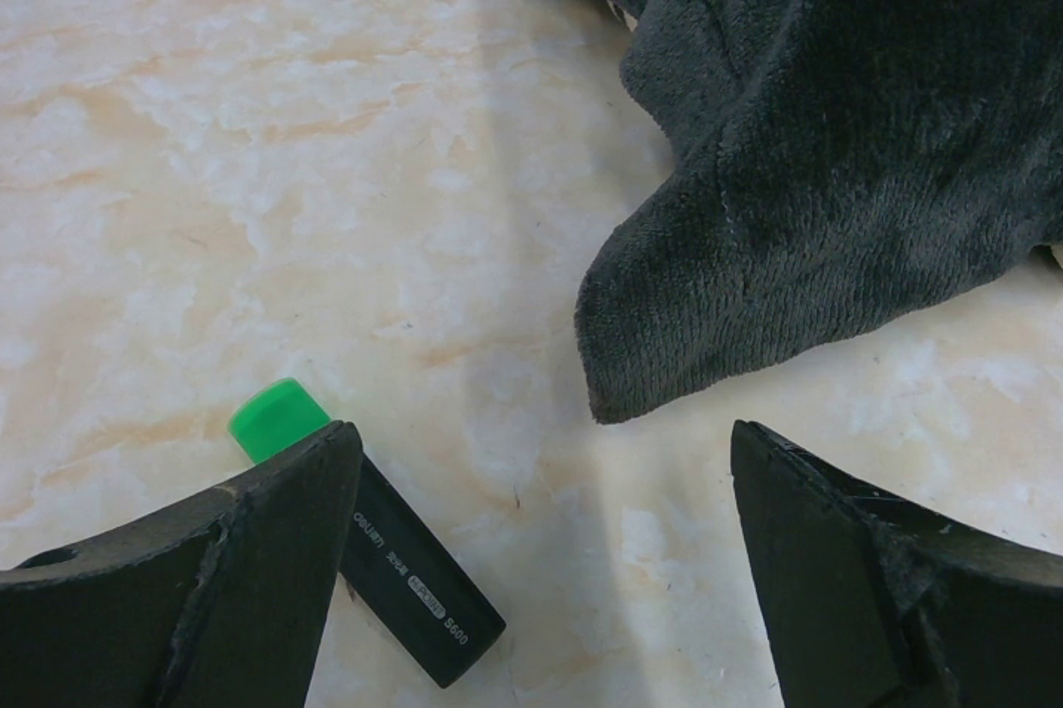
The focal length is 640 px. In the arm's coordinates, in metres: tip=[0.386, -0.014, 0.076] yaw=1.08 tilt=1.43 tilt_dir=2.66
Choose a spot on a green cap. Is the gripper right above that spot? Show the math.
Green cap: at (281, 414)
Where the gripper would land: (550, 521)
Gap right in the picture ~ -0.084 m
Gap up in the picture ~ 0.028 m
Picture right, in the arm's axes = (cos(yaw), sin(yaw)) = (cos(1.08), sin(1.08)) = (0.471, 0.882)
Picture up, in the arm's axes = (-sin(yaw), cos(yaw)) = (-0.882, 0.471)
Move = gap right * picture right + gap up * picture up = -0.084 * (0.471, 0.882) + 0.028 * (-0.882, 0.471) = (-0.064, -0.061) m
Target = tip + move = (0.386, -0.014) + (-0.064, -0.061) = (0.322, -0.075) m
Length of the move = sqrt((-0.064)**2 + (-0.061)**2) = 0.088 m
Lined up (within 0.02 m)? 0.088 >= 0.02, so no
